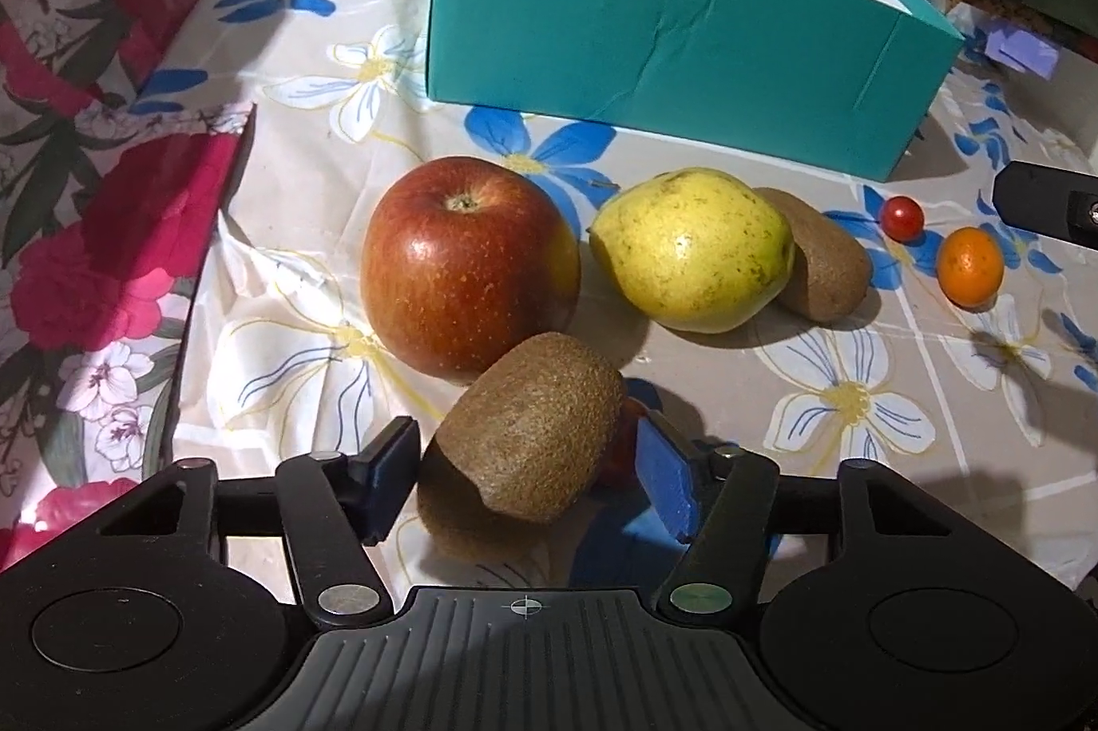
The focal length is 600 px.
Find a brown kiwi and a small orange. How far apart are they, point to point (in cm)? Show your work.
Brown kiwi: pixel (531, 426), depth: about 12.9 cm
Small orange: pixel (970, 266), depth: about 24.5 cm
Offset across the image: about 23.2 cm
Depth offset = 24.5 - 12.9 = 11.6 cm
Distance = sqrt(offset across the image^2 + depth offset^2) = sqrt(23.2^2 + 11.6^2) = 25.9 cm
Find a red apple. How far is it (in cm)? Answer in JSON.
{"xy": [467, 274], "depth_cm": 15.9}
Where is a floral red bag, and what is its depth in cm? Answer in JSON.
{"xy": [44, 115], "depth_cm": 21.4}
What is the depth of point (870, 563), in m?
0.061
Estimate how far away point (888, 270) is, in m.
0.271
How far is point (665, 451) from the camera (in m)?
0.114
